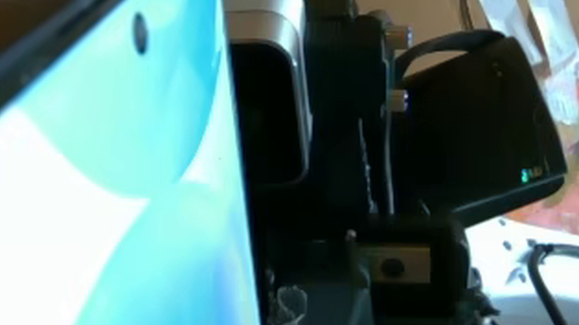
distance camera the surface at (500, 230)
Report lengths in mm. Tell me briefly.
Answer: 325 mm or so.
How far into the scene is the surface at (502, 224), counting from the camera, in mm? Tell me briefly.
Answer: 332 mm or so.
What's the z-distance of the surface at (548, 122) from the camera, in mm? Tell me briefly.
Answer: Estimated at 202 mm.
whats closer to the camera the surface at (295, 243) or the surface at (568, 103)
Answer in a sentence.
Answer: I'd say the surface at (295, 243).
